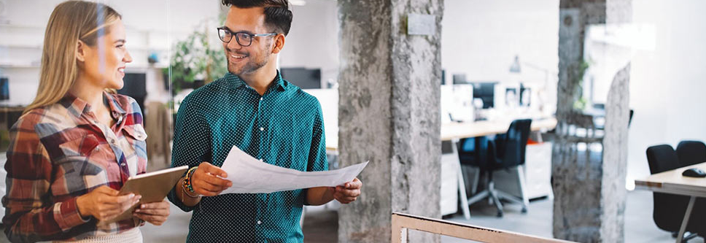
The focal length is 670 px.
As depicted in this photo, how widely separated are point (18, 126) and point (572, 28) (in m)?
3.40

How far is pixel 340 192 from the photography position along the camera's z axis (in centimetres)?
170

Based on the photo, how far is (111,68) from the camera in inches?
63.1

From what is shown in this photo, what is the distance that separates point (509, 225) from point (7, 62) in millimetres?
4123

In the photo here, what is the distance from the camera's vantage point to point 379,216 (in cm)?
345

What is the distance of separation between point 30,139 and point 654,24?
3.40 m

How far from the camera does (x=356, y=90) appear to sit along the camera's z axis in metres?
3.44

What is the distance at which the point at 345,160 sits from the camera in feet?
11.4

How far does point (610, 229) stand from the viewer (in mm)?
4117

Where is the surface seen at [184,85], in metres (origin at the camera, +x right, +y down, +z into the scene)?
(-0.51, -0.11, 2.05)

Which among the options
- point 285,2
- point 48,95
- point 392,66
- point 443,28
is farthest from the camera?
point 443,28

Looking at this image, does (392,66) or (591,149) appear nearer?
(392,66)

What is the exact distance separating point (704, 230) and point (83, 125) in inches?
122

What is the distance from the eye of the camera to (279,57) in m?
2.15

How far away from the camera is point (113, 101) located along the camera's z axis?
161cm

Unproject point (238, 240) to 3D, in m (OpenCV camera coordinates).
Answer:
(-0.29, 0.31, 1.74)

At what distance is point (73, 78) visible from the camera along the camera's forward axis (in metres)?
1.53

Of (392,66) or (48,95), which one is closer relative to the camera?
(48,95)

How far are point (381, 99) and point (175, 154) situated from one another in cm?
178

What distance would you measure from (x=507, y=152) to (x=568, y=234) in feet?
4.18

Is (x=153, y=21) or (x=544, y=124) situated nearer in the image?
(x=153, y=21)

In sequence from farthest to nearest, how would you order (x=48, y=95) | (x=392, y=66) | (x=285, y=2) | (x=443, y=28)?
(x=443, y=28) → (x=392, y=66) → (x=285, y=2) → (x=48, y=95)

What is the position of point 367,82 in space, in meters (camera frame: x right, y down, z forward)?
(0.07, -0.20, 3.41)
